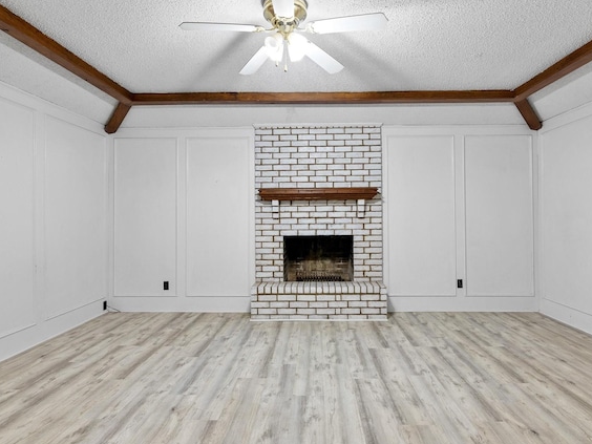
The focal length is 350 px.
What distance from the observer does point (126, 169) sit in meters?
4.46

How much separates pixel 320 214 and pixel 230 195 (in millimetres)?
1144

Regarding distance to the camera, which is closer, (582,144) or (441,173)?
(582,144)

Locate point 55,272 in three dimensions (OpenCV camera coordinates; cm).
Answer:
(-236, 49, 360)

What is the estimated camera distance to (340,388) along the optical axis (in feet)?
7.67

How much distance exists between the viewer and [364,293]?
3.97 m

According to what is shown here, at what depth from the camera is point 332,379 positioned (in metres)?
2.48

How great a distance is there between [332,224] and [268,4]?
8.85 feet

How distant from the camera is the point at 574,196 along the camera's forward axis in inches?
141

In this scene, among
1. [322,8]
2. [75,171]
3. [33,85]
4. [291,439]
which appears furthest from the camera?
[75,171]

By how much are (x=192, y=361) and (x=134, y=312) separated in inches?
76.4

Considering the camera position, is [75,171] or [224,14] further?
[75,171]

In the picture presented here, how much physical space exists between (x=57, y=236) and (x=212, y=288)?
170cm

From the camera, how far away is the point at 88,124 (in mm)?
4071

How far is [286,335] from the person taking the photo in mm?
3478

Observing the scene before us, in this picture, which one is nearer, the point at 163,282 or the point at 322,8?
the point at 322,8

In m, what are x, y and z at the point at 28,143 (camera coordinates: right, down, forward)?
(-2.39, -0.71, 3.26)

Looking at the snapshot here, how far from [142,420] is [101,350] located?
1.40 m

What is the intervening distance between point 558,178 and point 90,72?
15.9 feet

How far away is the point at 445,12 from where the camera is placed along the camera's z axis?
7.43 ft

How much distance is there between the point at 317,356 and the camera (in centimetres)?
292

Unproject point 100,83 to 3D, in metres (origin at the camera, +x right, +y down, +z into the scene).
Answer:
(-1.83, -1.30, 3.38)

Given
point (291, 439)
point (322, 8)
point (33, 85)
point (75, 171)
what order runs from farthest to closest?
point (75, 171), point (33, 85), point (322, 8), point (291, 439)
